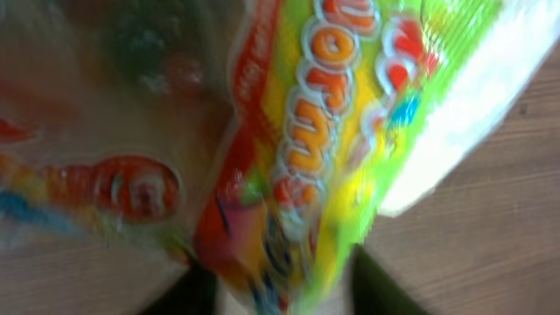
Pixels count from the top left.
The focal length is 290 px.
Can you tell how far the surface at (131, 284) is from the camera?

It's roughly 19.2 centimetres from the lens.

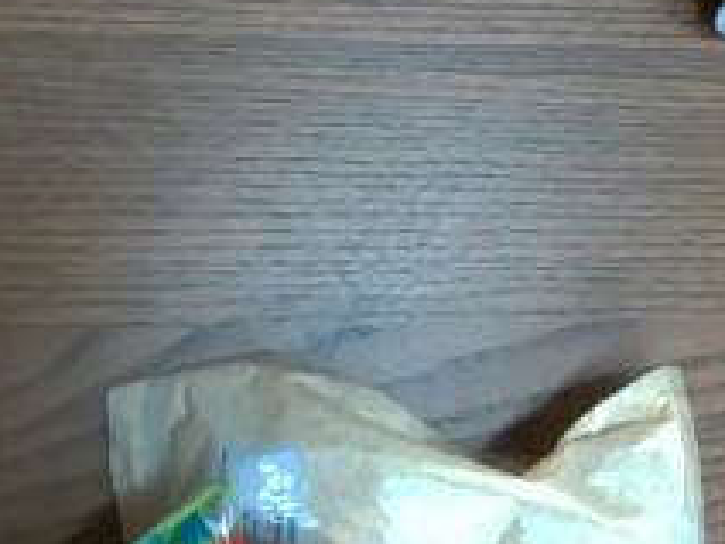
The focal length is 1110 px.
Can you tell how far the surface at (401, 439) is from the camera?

It's roughly 32.0 centimetres from the lens.

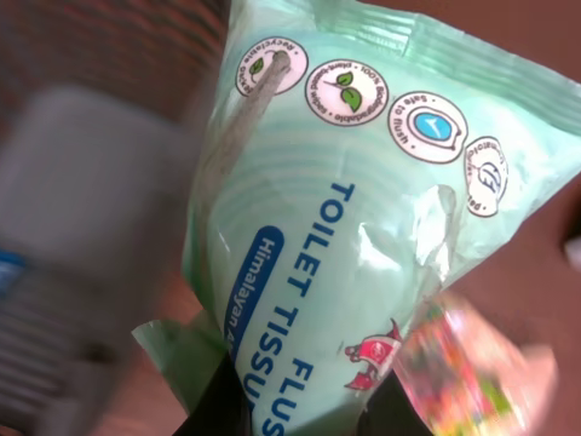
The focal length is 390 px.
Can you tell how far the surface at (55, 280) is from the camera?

It's roughly 44.1 centimetres from the lens.

